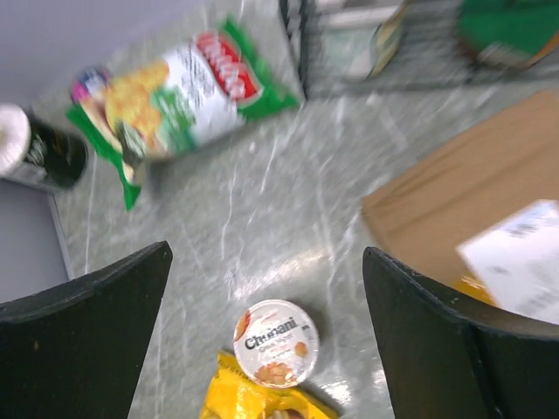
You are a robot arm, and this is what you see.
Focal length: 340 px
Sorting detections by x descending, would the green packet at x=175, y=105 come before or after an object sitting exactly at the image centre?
after
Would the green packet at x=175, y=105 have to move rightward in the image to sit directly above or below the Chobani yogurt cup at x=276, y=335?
yes
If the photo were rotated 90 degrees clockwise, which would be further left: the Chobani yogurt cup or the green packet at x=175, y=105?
the Chobani yogurt cup
